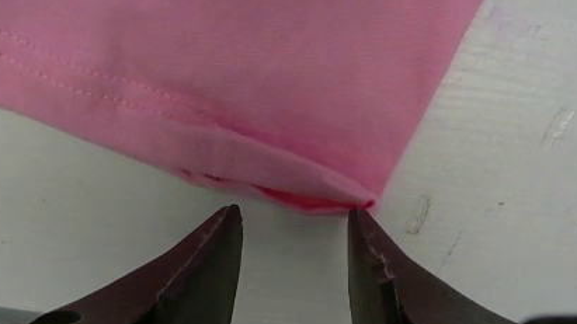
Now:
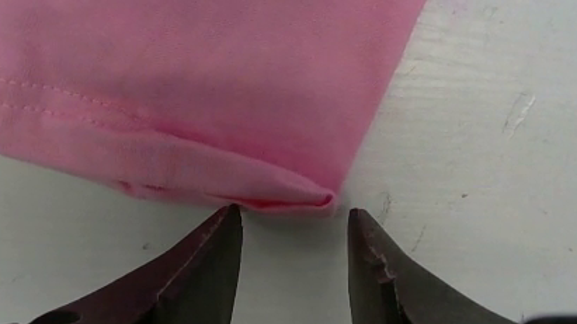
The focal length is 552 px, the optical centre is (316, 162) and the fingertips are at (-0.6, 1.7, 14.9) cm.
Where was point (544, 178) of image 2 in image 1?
out of view
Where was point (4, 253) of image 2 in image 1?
[71, 231]
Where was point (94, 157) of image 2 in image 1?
[161, 146]
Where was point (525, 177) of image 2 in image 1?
[561, 189]
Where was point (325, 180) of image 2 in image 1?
[368, 182]
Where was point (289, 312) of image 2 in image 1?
[327, 308]
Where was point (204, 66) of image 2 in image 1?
[266, 68]
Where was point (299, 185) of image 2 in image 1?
[344, 186]
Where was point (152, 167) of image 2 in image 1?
[211, 159]
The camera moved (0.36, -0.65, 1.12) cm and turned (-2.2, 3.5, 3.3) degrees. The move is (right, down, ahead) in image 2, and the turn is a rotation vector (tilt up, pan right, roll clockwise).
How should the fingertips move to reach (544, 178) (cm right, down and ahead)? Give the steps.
In image 1: out of view, so can't triangulate
Estimated depth ~ 15.8 cm
Right of the camera = (x - centre x) * depth / focal length = (544 - 316) * 15.8 / 552 = 6.5 cm
Down from the camera = (y - centre y) * depth / focal length = (178 - 162) * 15.8 / 552 = 0.5 cm
Offset = (right, down, depth) - fingertips = (6.5, 0.5, 15.8) - (-0.6, 1.7, 14.9) = (7.1, -1.2, 0.9) cm
Between the fingers? no
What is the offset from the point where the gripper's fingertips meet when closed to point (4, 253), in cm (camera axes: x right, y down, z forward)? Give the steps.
In image 1: (71, 231)
Lens distortion: small
Corrected for the turn = (71, 231) rotated by (2.2, -3.5, -3.3) degrees = (35, 227)
Parallax in x = 35 - 4 = 31 px
Pixels from centre = 35 - 316 = -281 px
Depth = (focal length * move right - pixels from centre * move ahead) / parallax = (552 * 0.36 - (-281) * 1.12) / 31 = (198.72 - (-314.72)) / 31 = 513.44 / 31 = 16.6 cm
Right of the camera = (x - centre x) * depth / focal length = (4 - 316) * 16.6 / 552 = -9.4 cm
Down from the camera = (y - centre y) * depth / focal length = (253 - 162) * 16.6 / 552 = 2.7 cm
Offset = (right, down, depth) - fingertips = (-9.4, 2.7, 16.6) - (-0.6, 1.7, 14.9) = (-8.8, 1.0, 1.7) cm
Between the fingers? no
